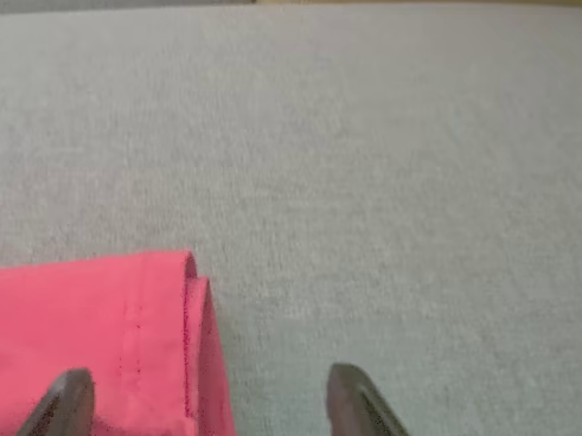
the point at <549, 429> depth (from camera): 7 inches
the point at <401, 296> distance to camera: 8 inches
nearer of the point at <282, 38> and the point at <443, 247>: The point at <443, 247>
distance from the point at <549, 429> to the point at <53, 85>: 10 inches
